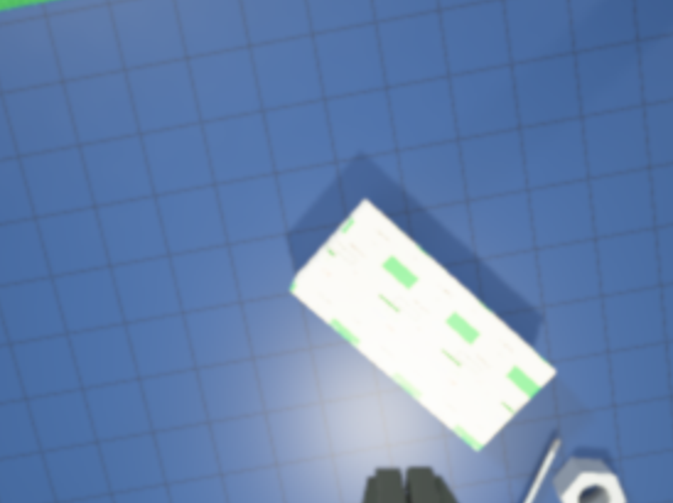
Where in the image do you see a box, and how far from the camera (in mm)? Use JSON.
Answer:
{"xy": [421, 325], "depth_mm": 332}

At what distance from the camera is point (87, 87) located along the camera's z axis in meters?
0.356

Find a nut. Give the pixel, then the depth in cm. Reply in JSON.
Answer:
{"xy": [598, 499], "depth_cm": 38.3}

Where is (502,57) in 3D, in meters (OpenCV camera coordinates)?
(0.108, -0.126, 0.347)

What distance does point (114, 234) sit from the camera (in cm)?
37.0

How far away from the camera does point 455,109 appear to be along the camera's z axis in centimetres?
35.2

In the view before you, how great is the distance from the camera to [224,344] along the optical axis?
380 millimetres

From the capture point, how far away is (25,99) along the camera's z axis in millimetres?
358

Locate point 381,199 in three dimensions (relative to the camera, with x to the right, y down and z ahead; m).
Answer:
(0.031, -0.035, 0.362)

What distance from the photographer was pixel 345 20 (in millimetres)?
346

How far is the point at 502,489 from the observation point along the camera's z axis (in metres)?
0.392

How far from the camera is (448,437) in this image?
38.7cm
